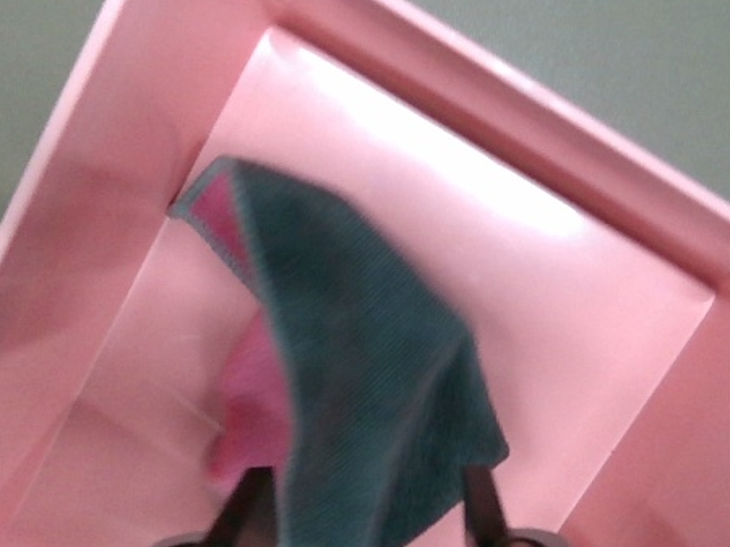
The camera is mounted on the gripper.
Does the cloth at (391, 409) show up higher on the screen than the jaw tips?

Yes.

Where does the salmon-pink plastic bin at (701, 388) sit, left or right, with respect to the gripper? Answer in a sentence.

Horizontally, the salmon-pink plastic bin at (701, 388) is offset from the gripper to the right.

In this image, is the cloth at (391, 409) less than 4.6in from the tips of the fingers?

Yes.

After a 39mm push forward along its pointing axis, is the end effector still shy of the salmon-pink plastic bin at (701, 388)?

Yes.

